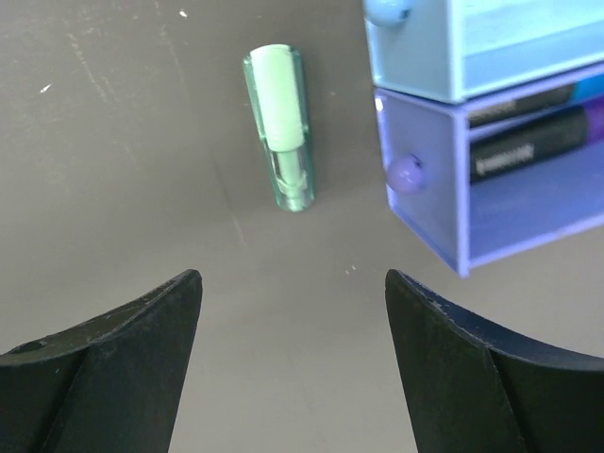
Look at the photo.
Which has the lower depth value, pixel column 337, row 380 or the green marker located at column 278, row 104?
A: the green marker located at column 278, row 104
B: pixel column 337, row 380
A
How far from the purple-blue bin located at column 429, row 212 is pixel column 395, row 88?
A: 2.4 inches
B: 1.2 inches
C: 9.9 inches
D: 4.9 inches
A
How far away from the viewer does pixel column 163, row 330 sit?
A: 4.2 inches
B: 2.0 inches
A
